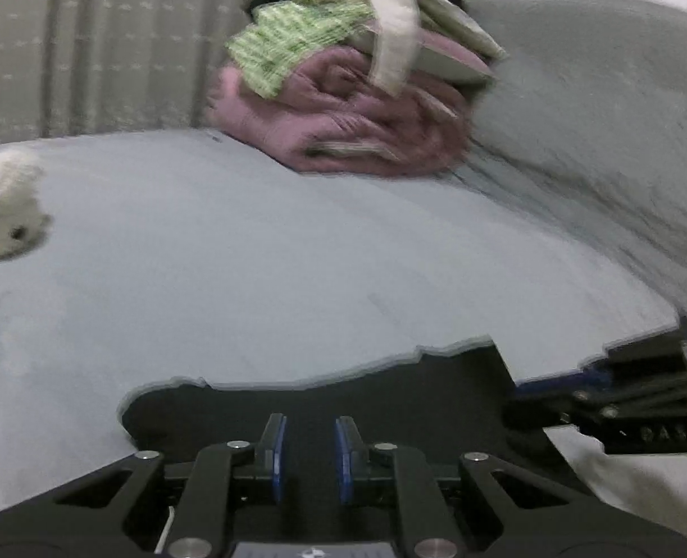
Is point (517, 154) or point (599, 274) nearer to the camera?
point (599, 274)

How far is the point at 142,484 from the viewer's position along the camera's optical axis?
70mm

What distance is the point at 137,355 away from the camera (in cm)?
26.4

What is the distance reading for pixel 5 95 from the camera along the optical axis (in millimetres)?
1527

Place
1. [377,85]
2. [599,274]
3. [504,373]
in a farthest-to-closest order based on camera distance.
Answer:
[377,85] → [599,274] → [504,373]

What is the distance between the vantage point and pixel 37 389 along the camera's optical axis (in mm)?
208

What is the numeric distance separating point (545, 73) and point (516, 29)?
209 millimetres

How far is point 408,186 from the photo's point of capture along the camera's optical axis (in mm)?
945

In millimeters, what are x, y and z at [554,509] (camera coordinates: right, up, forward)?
(42, -43, 65)

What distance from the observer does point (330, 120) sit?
2.945 ft

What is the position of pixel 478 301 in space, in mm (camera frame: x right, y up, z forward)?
(151, -22, 451)

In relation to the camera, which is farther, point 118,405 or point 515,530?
point 118,405

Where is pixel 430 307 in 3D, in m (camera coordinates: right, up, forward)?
(0.087, -0.028, 0.415)

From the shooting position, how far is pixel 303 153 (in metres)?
0.898

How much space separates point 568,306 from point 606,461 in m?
0.280

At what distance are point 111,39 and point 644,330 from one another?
8.184ft

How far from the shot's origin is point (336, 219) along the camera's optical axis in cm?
62.6

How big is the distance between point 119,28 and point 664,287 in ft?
8.262

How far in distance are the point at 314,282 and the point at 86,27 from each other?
2247mm

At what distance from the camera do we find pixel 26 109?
163.9 centimetres

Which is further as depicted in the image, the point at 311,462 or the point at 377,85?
the point at 377,85

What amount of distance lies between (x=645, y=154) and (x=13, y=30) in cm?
267.1

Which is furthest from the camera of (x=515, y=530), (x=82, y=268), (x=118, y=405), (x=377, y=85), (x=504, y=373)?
(x=377, y=85)
